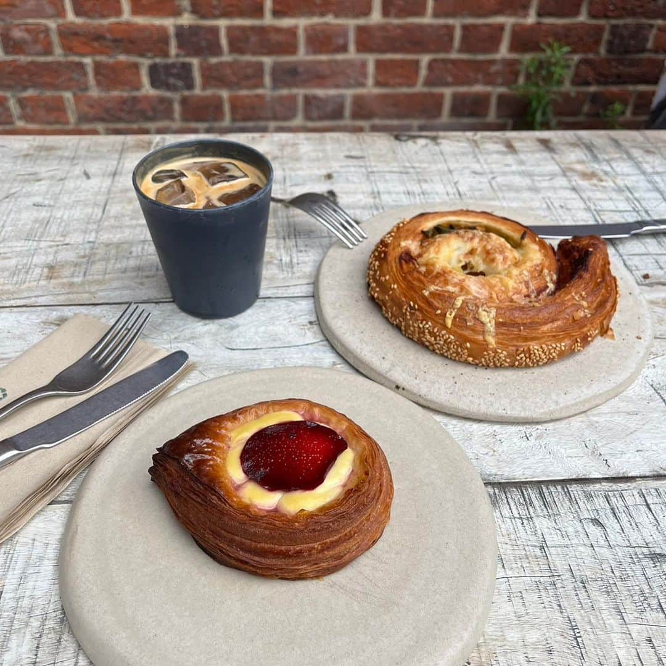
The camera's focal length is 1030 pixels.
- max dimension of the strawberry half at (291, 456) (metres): 0.048
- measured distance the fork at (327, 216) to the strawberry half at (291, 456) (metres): 0.229
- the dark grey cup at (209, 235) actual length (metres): 0.097
